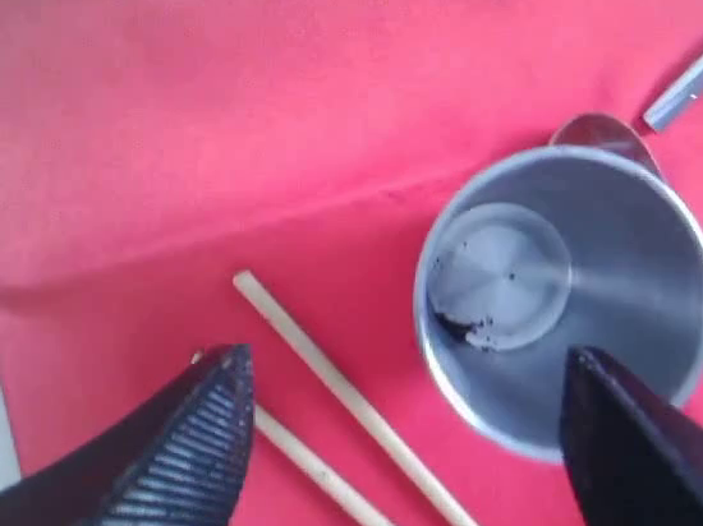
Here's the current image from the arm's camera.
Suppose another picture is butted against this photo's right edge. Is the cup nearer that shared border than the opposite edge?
yes

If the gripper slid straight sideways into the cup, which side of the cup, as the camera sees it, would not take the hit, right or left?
right

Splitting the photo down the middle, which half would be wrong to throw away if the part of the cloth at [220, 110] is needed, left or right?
left

